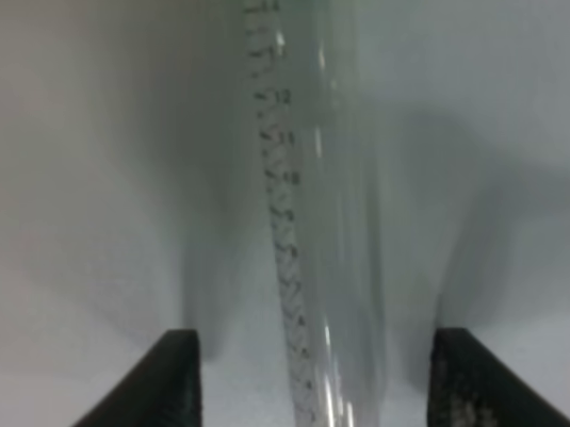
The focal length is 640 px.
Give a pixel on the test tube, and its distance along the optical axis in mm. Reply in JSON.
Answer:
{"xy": [319, 220], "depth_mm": 138}

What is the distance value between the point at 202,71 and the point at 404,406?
0.09 meters

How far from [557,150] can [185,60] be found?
0.250 ft

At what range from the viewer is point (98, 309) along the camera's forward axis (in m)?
0.14

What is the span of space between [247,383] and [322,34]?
8.0cm

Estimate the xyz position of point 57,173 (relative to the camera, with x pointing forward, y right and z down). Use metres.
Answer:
(0.137, -0.048, -0.009)

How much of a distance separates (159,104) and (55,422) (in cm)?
8.2

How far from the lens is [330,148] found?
5.22 inches

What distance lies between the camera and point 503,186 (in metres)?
0.13

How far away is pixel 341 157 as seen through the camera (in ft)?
0.44

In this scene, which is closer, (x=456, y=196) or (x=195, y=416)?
(x=195, y=416)

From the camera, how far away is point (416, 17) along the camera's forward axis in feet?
0.40

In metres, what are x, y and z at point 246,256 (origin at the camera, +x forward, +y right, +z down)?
(0.139, -0.008, 0.009)

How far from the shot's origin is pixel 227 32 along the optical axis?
0.410ft

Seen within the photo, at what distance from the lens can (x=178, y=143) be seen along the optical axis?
5.22 inches

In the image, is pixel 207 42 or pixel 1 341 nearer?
pixel 207 42

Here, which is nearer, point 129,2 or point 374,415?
point 129,2

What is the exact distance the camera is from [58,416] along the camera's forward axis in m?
0.15
